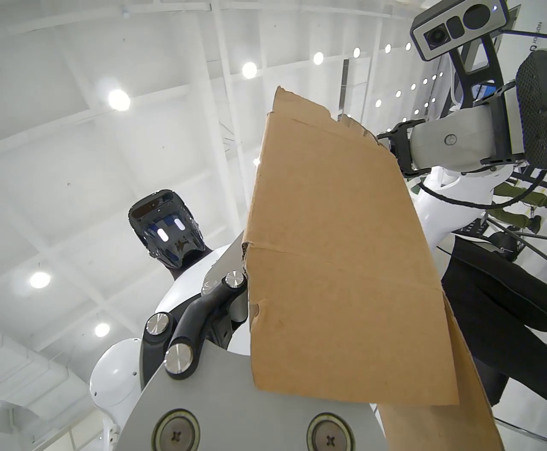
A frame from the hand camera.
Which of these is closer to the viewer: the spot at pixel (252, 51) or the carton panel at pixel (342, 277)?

carton panel at pixel (342, 277)

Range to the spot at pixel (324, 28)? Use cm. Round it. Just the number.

311

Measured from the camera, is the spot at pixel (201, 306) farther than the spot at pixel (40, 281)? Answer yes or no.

No

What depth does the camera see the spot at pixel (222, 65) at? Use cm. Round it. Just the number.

267

